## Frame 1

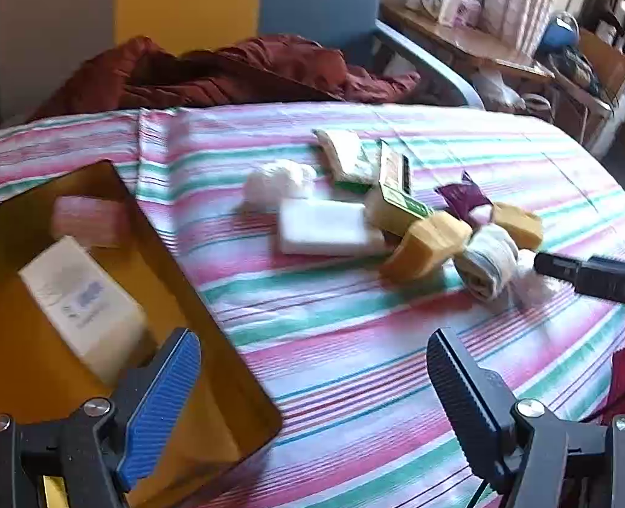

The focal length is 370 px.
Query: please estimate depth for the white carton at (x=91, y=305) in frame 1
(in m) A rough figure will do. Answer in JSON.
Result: {"answer_m": 0.20}
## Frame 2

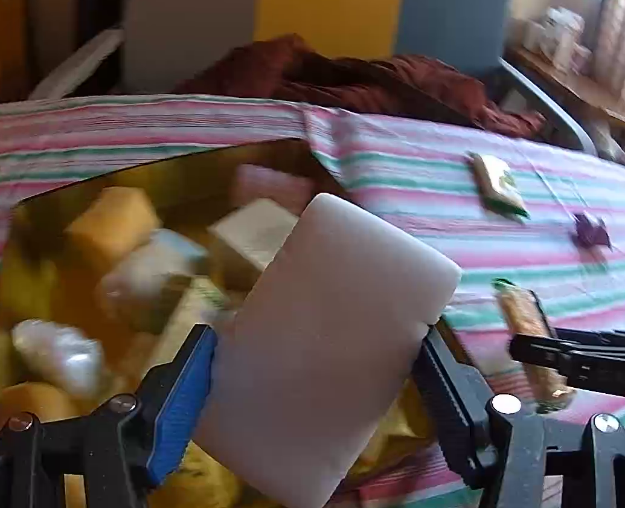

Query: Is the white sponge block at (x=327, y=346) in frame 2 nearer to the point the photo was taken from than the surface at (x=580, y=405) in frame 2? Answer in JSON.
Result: {"answer": true}
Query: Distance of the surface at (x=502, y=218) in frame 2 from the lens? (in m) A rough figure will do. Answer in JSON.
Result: {"answer_m": 0.39}
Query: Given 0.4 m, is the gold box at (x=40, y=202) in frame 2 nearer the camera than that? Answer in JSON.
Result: {"answer": true}
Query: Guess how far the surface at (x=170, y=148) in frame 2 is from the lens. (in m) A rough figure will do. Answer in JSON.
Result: {"answer_m": 0.39}
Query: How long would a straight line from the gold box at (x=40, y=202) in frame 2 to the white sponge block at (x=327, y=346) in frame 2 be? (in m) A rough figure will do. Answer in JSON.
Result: {"answer_m": 0.28}
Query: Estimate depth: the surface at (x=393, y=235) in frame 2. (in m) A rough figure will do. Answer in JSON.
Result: {"answer_m": 0.12}
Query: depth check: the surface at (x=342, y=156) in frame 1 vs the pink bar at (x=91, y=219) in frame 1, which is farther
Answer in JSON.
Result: {"answer": "surface at (x=342, y=156) in frame 1"}
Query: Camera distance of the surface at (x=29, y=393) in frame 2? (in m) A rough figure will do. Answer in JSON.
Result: {"answer_m": 0.14}
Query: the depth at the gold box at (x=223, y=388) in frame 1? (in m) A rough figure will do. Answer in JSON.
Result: {"answer_m": 0.24}
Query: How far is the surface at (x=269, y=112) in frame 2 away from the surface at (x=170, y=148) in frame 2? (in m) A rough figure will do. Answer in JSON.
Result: {"answer_m": 0.15}
